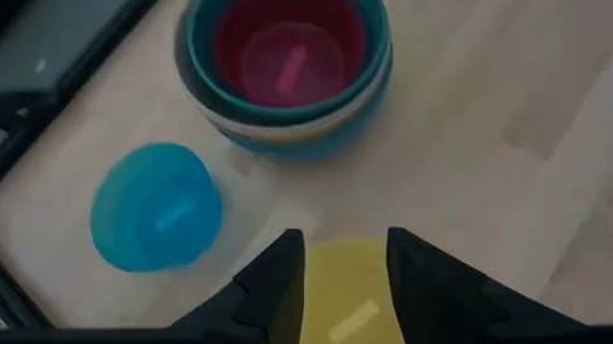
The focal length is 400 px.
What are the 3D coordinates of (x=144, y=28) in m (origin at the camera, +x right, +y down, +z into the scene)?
(-0.200, -0.177, 0.492)

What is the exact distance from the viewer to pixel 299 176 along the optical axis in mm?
372

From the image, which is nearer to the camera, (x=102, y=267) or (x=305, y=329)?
(x=305, y=329)

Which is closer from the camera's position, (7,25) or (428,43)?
(428,43)

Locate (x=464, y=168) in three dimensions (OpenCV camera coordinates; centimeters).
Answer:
(13.5, -0.3, 33.8)

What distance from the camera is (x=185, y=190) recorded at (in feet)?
1.289

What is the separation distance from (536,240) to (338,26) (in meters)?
0.236

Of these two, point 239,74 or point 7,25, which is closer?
point 239,74

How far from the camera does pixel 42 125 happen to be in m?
0.470

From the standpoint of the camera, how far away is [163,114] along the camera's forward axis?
438 mm

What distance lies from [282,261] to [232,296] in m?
0.018

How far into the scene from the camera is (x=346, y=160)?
0.367 metres

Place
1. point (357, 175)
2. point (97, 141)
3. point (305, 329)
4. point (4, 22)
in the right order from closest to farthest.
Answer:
point (305, 329) → point (357, 175) → point (97, 141) → point (4, 22)

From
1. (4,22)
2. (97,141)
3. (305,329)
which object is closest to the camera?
(305,329)

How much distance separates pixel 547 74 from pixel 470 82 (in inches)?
2.58

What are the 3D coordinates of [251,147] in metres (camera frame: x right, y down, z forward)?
(-0.042, -0.019, 0.308)

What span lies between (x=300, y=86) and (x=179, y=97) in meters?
0.171

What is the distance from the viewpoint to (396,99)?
376 millimetres

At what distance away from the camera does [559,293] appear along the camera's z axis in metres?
0.289

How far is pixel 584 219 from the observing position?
302 millimetres

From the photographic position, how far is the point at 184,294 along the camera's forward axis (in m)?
0.359
